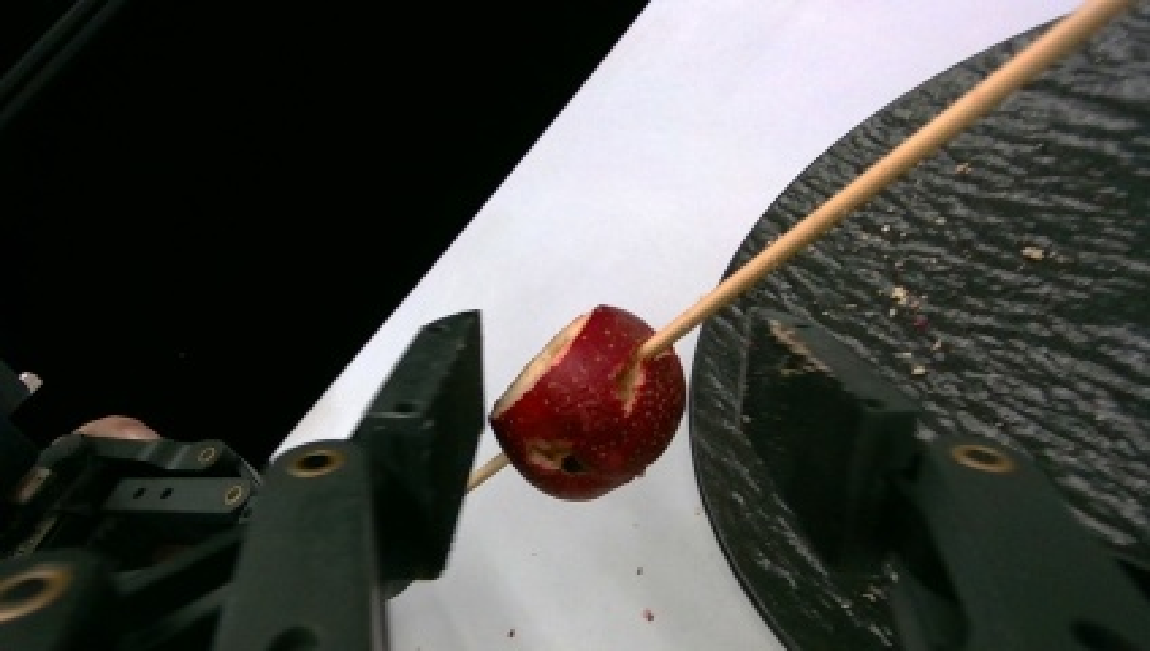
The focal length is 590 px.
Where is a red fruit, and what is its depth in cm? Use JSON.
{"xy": [584, 416], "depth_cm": 9.4}
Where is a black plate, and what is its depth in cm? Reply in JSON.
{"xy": [975, 280], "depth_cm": 16.0}
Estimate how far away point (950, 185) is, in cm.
17.9
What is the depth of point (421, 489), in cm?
7.4
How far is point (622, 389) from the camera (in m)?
0.096
